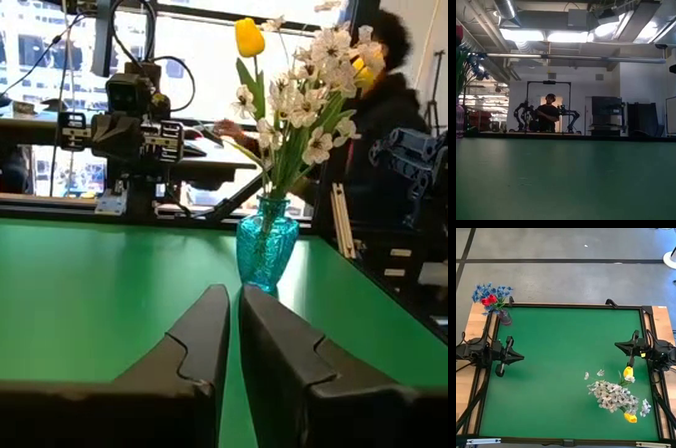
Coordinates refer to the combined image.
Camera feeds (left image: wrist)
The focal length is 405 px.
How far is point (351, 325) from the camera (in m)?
0.51
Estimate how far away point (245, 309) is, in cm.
9.1
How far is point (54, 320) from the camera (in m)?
0.45
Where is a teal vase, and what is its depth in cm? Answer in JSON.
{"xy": [266, 249], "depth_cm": 53.3}
